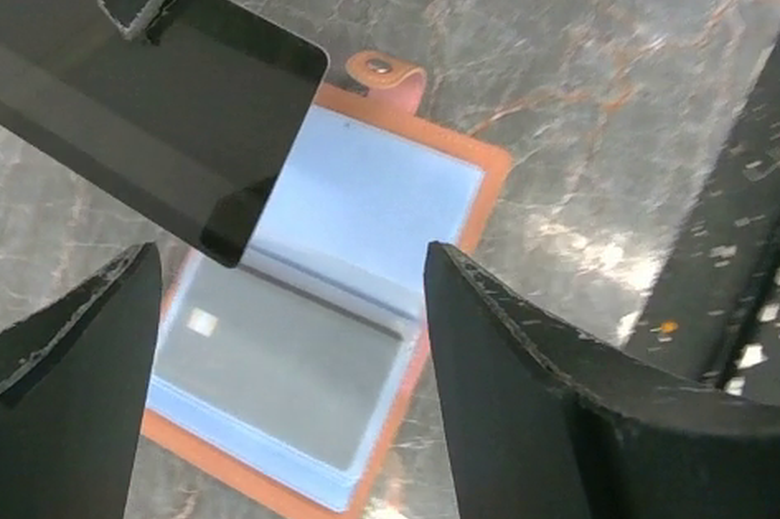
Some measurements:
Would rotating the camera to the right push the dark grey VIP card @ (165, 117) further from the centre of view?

Yes

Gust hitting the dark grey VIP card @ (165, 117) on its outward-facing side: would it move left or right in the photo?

Right

